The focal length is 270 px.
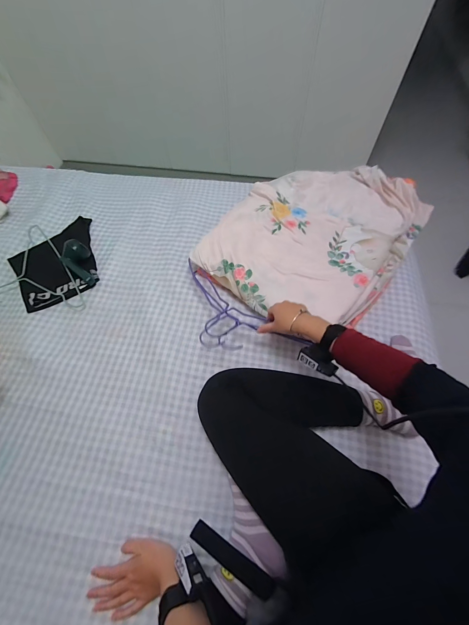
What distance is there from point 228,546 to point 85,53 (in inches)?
88.67

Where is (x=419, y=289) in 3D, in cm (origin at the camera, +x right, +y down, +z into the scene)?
(53.5, -6.7, 77.6)

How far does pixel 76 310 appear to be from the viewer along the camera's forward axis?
2.485 ft

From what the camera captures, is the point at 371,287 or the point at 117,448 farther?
the point at 371,287

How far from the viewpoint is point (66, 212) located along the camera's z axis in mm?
922

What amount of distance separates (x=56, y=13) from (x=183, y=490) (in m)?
2.150

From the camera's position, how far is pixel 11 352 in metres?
0.692

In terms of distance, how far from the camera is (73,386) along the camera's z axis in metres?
0.655

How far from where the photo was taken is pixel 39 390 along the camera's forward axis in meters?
0.650

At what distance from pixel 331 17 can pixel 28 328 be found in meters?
1.810

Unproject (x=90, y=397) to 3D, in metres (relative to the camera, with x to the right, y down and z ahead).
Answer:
(-0.338, 0.198, 0.643)

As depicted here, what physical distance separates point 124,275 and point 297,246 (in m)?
0.516

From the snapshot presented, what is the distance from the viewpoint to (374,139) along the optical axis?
1.349m

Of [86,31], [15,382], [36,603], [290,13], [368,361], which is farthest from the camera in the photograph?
[86,31]

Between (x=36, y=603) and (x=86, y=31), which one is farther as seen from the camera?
(x=86, y=31)

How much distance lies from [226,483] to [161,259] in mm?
619

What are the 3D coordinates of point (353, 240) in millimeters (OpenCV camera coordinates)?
(331, -200, 739)

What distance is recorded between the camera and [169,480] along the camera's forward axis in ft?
1.837

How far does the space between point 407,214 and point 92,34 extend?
1.838 metres

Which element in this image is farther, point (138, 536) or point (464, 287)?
point (464, 287)

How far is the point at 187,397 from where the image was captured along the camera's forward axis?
0.630 m

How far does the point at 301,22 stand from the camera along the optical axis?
109.4 cm

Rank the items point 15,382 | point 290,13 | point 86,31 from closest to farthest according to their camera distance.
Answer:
point 15,382, point 290,13, point 86,31
